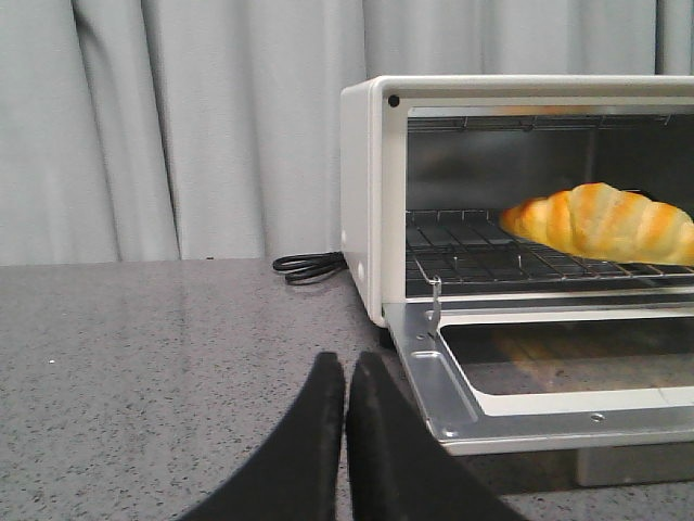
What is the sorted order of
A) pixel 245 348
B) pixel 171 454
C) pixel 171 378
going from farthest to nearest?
1. pixel 245 348
2. pixel 171 378
3. pixel 171 454

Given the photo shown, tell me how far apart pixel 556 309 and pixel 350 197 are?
0.638ft

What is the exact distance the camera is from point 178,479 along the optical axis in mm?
278

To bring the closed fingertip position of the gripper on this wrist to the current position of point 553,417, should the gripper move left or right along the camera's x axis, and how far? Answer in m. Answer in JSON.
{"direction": "right", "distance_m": 0.100}

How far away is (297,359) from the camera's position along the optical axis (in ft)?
1.33

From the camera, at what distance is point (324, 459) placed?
7.3 centimetres

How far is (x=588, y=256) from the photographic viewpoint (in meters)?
0.38

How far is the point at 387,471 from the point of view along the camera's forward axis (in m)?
0.07

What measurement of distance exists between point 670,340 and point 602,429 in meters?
0.22

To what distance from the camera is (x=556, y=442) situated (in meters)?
0.25

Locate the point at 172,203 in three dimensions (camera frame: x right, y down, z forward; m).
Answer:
(-0.215, -0.043, 0.659)

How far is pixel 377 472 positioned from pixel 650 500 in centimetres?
25.1

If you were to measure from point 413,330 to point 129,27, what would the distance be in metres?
0.47

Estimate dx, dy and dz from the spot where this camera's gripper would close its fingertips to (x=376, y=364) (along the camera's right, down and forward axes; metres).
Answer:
(0.006, -0.009, -0.012)

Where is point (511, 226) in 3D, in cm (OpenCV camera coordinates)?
(13.2, -1.0, 43.1)

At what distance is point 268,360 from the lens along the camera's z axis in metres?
0.40

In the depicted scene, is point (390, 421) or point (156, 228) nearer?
point (390, 421)

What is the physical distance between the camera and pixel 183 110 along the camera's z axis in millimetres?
625

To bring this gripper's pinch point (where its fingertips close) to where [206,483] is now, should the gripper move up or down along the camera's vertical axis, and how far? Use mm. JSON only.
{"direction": "down", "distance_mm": 91}

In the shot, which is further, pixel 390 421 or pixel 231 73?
pixel 231 73

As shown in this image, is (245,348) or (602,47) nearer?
(245,348)

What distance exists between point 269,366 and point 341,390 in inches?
12.38

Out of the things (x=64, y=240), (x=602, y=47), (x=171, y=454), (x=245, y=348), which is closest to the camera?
(x=171, y=454)

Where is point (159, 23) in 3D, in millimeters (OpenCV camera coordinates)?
(-210, -241, 603)

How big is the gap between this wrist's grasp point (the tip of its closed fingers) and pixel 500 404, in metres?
0.18

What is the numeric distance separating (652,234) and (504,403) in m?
0.18

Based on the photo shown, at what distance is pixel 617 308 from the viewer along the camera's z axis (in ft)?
1.30
